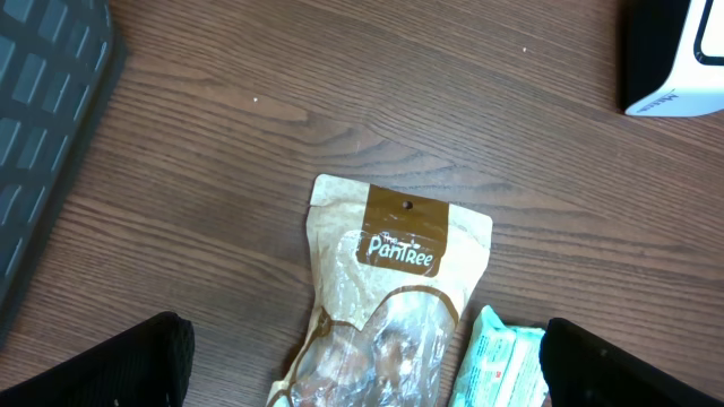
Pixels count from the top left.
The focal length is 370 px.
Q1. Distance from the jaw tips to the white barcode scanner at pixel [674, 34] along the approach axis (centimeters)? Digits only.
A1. 23

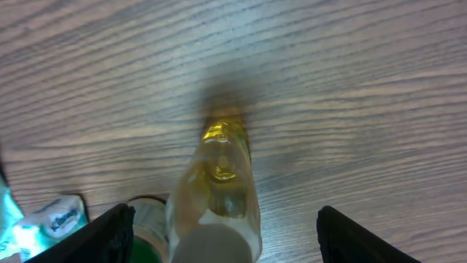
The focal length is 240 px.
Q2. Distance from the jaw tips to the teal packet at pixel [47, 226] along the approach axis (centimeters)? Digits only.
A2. 7

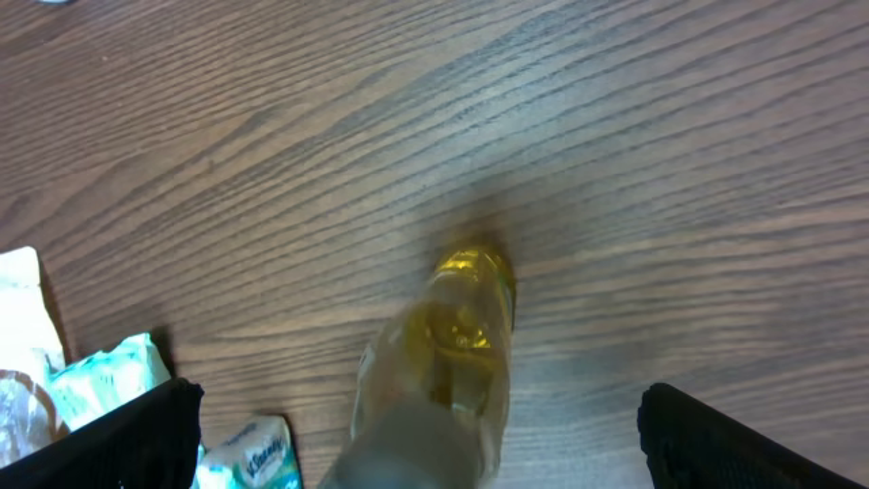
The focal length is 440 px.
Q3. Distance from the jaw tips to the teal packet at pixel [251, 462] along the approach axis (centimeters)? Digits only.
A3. 9

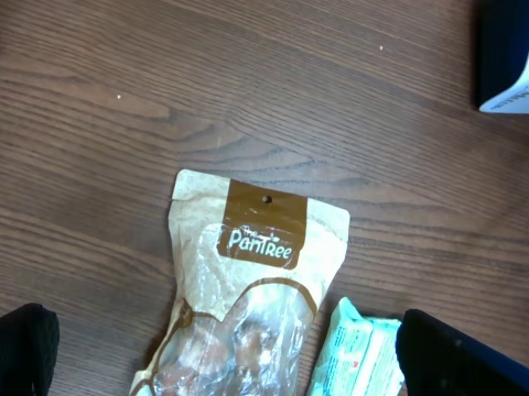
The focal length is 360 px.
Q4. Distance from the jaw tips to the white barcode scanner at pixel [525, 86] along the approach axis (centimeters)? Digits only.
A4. 23

